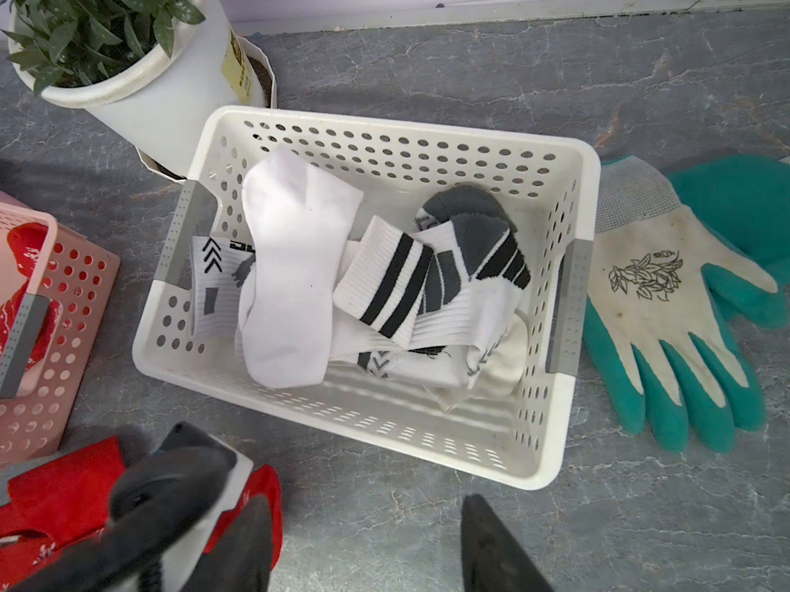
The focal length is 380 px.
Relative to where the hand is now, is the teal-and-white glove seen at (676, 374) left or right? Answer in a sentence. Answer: In the photo, the teal-and-white glove seen at (676, 374) is found to the right of the gripper.
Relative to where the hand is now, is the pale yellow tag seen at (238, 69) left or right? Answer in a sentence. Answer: In the photo, the pale yellow tag seen at (238, 69) is found to the left of the gripper.
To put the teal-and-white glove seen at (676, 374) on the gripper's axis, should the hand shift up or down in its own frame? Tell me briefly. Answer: It's down in the gripper's frame.
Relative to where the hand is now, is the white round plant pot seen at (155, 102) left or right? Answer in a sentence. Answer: In the photo, the white round plant pot seen at (155, 102) is found to the left of the gripper.
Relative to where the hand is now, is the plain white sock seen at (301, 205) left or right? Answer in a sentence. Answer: In the photo, the plain white sock seen at (301, 205) is found to the left of the gripper.
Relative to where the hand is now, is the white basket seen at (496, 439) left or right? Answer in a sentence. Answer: In the photo, the white basket seen at (496, 439) is found to the right of the gripper.
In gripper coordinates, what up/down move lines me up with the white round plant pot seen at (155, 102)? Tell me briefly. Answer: Move 8.9 cm up.
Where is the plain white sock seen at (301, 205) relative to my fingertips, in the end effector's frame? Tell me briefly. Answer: Go 4.9 cm left, 2.2 cm up and 22.9 cm forward.
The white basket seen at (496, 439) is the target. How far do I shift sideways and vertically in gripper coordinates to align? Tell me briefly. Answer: Move the gripper 10.2 cm right and 12.8 cm down.
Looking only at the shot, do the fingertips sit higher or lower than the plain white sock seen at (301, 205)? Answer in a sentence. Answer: The fingertips are lower in the shot.
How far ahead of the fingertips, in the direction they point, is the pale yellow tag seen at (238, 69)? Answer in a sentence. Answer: For the fingertips to be even with the pale yellow tag seen at (238, 69), the arm must advance 31.8 cm.
